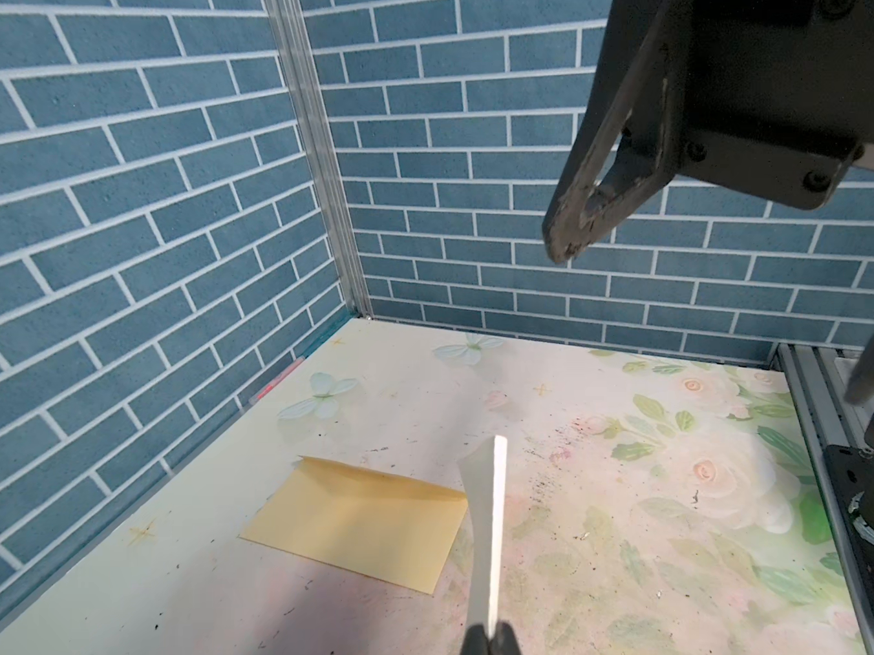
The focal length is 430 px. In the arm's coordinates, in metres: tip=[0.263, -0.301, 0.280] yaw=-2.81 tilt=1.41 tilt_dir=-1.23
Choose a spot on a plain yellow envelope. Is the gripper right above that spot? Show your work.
Plain yellow envelope: at (362, 520)
Going straight down, the gripper lands at: (482, 643)
Error right in the image: about -0.145 m
Error up in the image: about 0.255 m
Image right, in the arm's axes = (cos(yaw), sin(yaw)) = (cos(-2.81), sin(-2.81)) = (-0.946, -0.326)
Image up, in the arm's axes = (-sin(yaw), cos(yaw)) = (0.326, -0.946)
Move = error right * image right + error up * image up = -0.145 * (-0.946, -0.326) + 0.255 * (0.326, -0.946) = (0.220, -0.194) m
New position = tip + move = (0.263, -0.301) + (0.220, -0.194) = (0.483, -0.495) m
Distance to move = sqrt(0.220^2 + (-0.194)^2) = 0.293 m
Lined up (within 0.02 m)? 0.293 >= 0.02, so no
